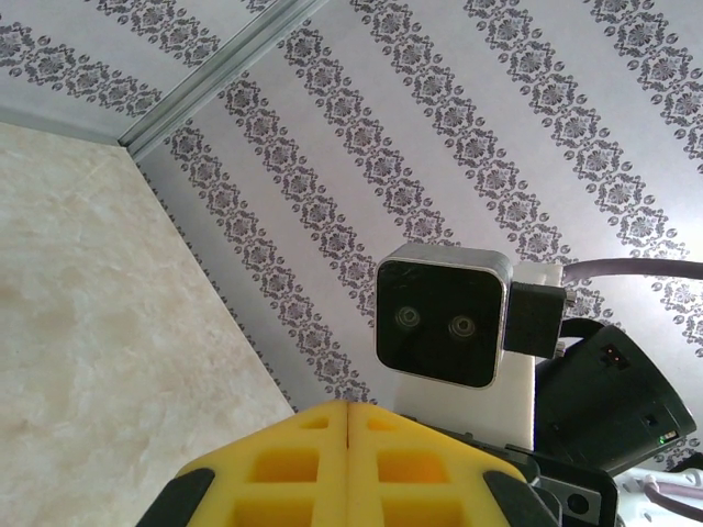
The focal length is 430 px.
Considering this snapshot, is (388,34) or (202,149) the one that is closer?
(388,34)

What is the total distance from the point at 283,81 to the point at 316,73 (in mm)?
59

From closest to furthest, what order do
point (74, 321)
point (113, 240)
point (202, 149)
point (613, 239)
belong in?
point (74, 321)
point (113, 240)
point (613, 239)
point (202, 149)

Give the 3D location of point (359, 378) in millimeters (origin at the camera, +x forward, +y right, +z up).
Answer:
(755, 27, -194)

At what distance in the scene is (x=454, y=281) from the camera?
137mm

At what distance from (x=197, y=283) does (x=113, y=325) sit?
0.20 m

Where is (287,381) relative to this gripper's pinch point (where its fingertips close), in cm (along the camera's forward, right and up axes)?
(68.8, -10.4, -17.3)

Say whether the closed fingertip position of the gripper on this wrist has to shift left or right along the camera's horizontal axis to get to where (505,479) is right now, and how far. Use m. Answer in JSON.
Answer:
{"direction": "right", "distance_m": 0.022}

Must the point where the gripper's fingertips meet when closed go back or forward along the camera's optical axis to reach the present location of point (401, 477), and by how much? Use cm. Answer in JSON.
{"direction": "back", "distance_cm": 2.1}

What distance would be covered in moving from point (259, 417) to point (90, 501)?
0.28 meters

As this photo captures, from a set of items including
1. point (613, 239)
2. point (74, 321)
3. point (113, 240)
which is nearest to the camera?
point (74, 321)

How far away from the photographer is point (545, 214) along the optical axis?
2.186ft

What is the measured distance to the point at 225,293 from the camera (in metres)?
0.79

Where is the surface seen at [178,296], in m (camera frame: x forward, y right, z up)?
(0.622, -0.239, -0.043)

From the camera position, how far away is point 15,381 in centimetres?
36.2

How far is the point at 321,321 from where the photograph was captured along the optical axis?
2.490ft

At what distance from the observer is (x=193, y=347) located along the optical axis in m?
0.59

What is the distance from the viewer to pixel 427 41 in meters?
0.67

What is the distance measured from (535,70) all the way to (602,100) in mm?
107

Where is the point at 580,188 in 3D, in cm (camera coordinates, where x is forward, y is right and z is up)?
(65.2, 35.9, 12.0)

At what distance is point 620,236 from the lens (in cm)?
64.8

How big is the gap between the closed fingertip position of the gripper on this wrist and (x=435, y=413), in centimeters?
9.0

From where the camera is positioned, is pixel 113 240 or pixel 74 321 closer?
pixel 74 321

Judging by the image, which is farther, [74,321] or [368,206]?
[368,206]

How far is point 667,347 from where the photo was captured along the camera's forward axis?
65.1cm

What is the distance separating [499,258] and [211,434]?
483 millimetres

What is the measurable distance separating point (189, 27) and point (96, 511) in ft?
2.04
